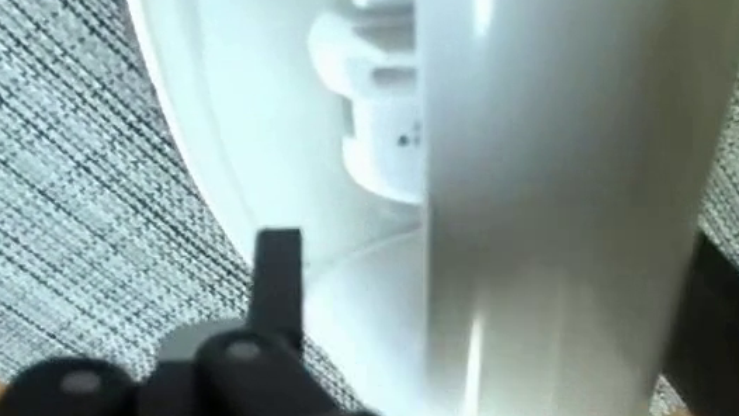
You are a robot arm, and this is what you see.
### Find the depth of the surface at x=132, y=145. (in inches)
9.9in

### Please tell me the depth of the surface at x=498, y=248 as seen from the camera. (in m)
0.126m

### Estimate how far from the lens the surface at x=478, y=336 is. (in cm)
13.8cm

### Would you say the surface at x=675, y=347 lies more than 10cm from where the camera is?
yes

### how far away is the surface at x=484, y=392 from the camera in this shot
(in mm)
146mm

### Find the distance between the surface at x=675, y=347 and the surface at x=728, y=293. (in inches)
0.7in

